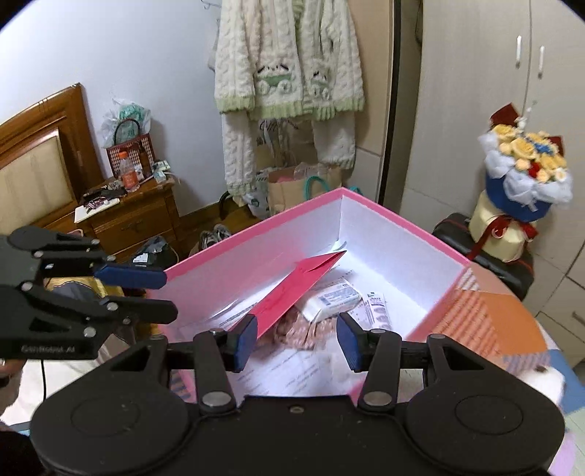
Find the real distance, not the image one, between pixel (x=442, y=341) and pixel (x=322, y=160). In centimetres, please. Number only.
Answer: 117.6
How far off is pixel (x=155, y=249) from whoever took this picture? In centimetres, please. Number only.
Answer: 100.3
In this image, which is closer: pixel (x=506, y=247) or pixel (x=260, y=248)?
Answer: pixel (x=260, y=248)
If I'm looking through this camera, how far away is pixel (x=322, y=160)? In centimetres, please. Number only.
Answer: 116.4
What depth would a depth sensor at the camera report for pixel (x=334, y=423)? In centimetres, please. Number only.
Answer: 5.0
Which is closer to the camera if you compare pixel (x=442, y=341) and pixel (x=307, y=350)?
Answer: pixel (x=442, y=341)
